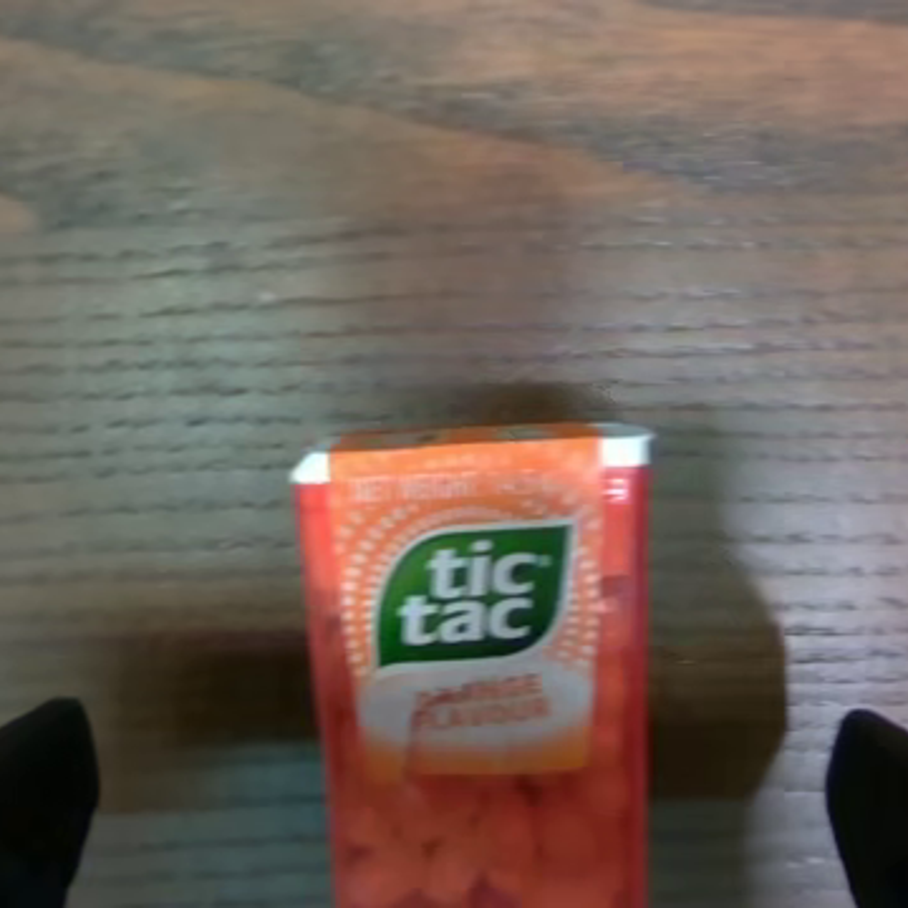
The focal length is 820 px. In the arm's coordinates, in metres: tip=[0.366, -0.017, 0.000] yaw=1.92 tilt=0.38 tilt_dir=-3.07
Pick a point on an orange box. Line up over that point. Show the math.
Orange box: at (475, 669)
Where the gripper would land: (445, 758)
Gap right in the picture ≈ 0.003 m
Gap up in the picture ≈ 0.013 m
Picture right, in the arm's axes = (cos(yaw), sin(yaw)) = (cos(1.92), sin(1.92)) = (-0.342, 0.940)
Picture up, in the arm's axes = (-sin(yaw), cos(yaw)) = (-0.940, -0.342)
Move = gap right × picture right + gap up × picture up = 0.003 × (-0.342, 0.940) + 0.013 × (-0.940, -0.342) = (-0.013, -0.002) m
Goal = tip + move = (0.366, -0.017) + (-0.013, -0.002) = (0.353, -0.019) m
Distance to move = √((-0.013)² + (-0.002)²) = 0.013 m
Lined up before the move (within 0.02 m)? 0.013 < 0.02, so yes
